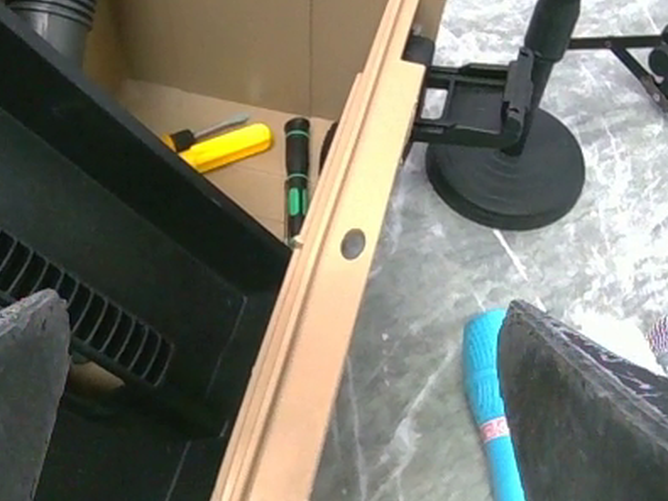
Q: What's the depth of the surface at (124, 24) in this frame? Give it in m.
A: ~0.494 m
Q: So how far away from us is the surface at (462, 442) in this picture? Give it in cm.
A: ~41.4 cm
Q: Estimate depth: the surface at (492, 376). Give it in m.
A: ~0.395 m
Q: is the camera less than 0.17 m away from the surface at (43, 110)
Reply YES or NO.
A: NO
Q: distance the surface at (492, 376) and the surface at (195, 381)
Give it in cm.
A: ~16.2 cm
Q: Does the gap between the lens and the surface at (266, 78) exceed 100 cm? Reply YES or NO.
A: NO
